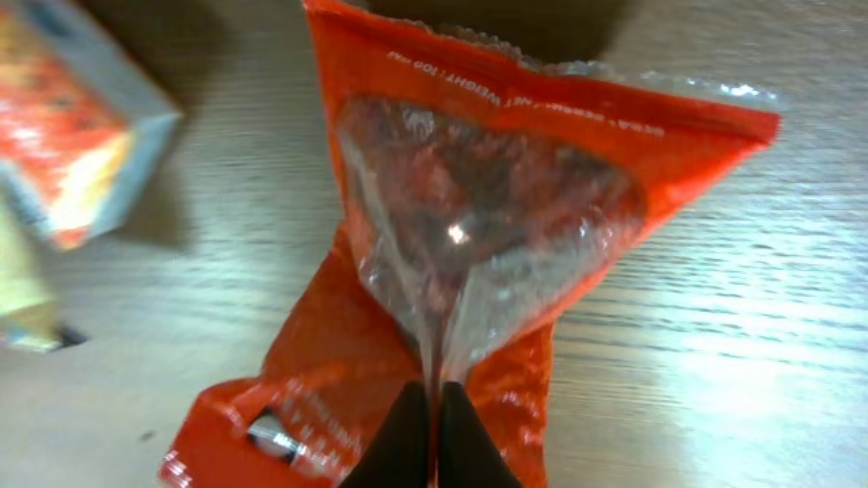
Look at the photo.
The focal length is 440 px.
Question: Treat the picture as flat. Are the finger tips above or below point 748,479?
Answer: above

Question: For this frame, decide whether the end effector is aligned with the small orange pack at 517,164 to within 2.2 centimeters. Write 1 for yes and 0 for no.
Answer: 0

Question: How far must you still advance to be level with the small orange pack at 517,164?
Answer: 4.3 centimeters

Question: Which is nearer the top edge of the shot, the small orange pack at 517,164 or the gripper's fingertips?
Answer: the small orange pack at 517,164

